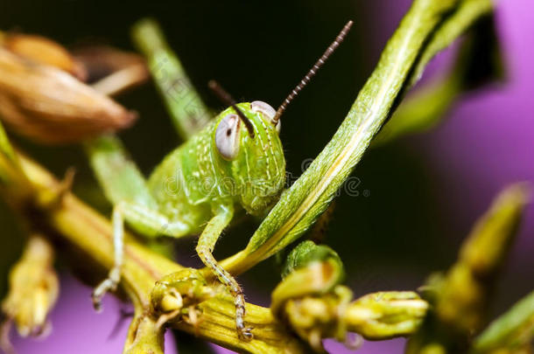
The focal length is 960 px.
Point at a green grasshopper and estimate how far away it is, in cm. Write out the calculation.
Position in the image: (211, 184)
Endpoints: (98, 308), (350, 22)
Size in the image = sqrt((350 - 98)**2 + (308 - 22)**2) = 381 px
Physical size ~ 2.0 cm
Distance from the camera = focal length * physical size / size in the image = 960 * 2.0 / 381 = 5.0 cm
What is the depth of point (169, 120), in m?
0.064
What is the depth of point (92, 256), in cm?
4.9
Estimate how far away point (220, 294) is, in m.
0.039
